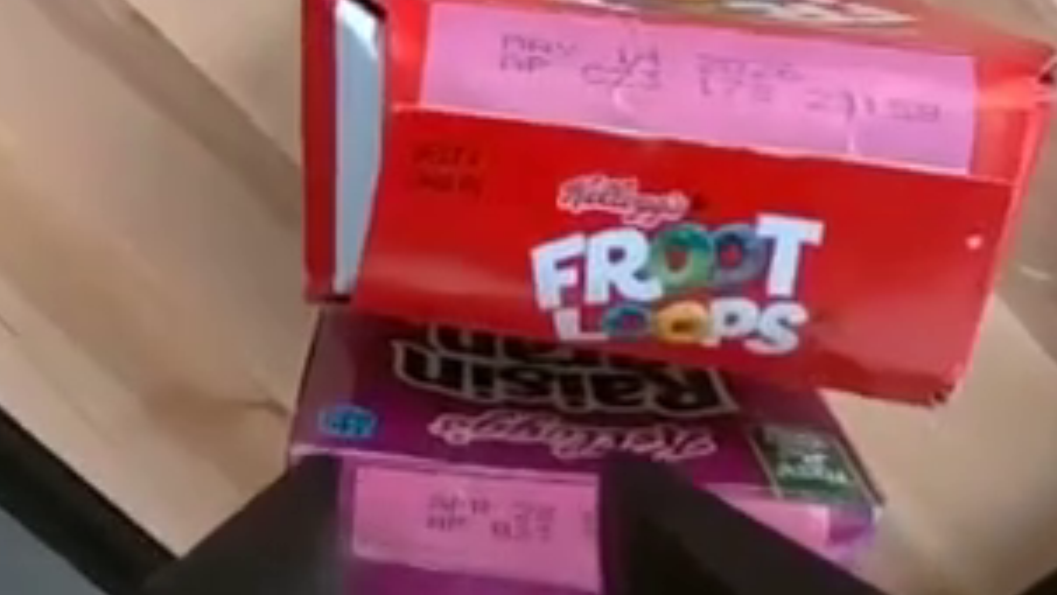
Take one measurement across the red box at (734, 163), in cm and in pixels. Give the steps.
Physical span ≈ 7.3 cm
Endpoints: (304, 92), (1016, 210)
Span in the image = sqrt((1016 - 304)^2 + (210 - 92)^2) = 722 px
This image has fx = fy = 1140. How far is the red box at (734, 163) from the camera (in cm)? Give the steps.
Depth = focal length * physical span / span in the image = 1140 * 7.3 / 722 = 11.5 cm
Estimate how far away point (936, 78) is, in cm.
11.3
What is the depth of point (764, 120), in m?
0.113
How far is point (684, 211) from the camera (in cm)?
11.5
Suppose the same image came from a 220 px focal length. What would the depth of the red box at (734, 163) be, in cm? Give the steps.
Depth = focal length * physical span / span in the image = 220 * 7.3 / 722 = 2.2 cm
